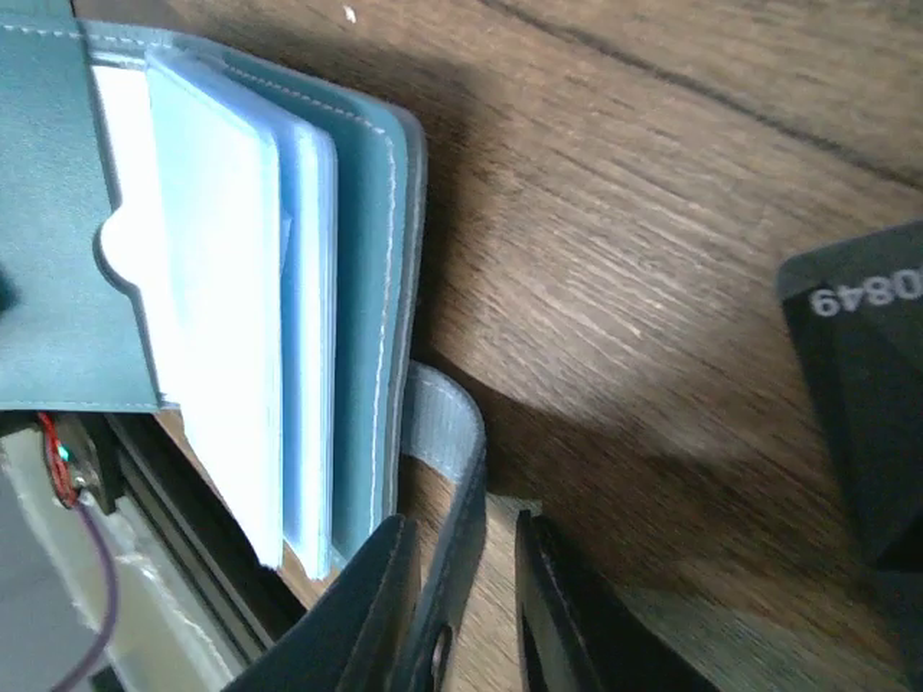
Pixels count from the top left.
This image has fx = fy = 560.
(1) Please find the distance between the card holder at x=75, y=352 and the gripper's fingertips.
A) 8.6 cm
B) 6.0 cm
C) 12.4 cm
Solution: C)
